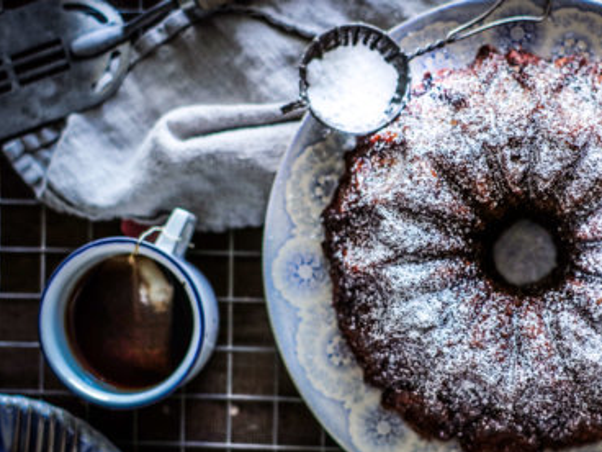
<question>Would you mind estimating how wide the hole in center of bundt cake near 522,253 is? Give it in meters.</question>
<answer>Approx. 0.046 meters.</answer>
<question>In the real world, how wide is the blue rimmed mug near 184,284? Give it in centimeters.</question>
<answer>Approx. 9.4 centimeters.</answer>
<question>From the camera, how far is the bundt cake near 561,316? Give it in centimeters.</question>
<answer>Approx. 52.4 centimeters.</answer>
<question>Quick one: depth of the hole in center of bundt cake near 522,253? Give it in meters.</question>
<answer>Approx. 0.581 meters.</answer>
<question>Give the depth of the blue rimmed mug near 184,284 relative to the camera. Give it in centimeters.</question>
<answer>Approx. 54.9 centimeters.</answer>
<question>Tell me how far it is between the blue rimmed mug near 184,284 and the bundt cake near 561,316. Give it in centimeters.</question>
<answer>Approx. 20.8 centimeters.</answer>
